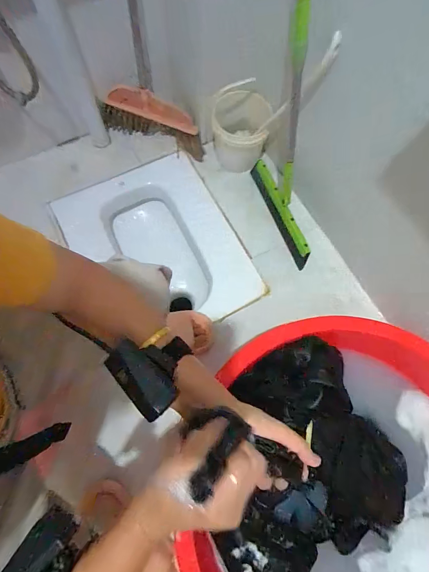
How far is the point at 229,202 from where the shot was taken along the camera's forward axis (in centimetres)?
97.7

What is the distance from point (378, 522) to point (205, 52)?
1058 millimetres

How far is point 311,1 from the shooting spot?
1.666 ft

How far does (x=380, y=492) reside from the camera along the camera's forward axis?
2.090ft

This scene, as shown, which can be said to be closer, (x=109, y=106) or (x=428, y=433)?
(x=428, y=433)

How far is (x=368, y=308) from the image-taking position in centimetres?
80.0

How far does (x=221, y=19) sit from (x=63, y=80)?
1.490 feet

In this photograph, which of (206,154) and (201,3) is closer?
(201,3)

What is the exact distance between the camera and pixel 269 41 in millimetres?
641

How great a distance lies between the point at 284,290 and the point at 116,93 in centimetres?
71.4

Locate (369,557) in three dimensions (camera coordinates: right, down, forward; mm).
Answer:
(292, 512, 591)

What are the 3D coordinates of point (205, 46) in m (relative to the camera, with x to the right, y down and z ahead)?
(-0.020, -0.531, 0.696)

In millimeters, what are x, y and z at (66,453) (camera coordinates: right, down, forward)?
(-318, 360, 673)

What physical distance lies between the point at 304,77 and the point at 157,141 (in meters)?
0.48

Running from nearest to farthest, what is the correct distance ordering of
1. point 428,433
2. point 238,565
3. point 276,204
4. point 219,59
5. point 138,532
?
point 138,532
point 238,565
point 428,433
point 219,59
point 276,204

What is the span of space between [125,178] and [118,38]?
0.33 meters

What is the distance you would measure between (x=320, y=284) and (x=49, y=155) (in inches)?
34.16

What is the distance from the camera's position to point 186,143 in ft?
3.17

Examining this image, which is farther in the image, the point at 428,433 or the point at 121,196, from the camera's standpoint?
the point at 121,196

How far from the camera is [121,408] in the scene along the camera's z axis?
744mm

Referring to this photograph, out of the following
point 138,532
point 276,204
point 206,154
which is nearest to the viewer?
point 138,532

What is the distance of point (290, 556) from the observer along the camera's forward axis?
58.0 centimetres

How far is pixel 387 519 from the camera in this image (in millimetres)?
618
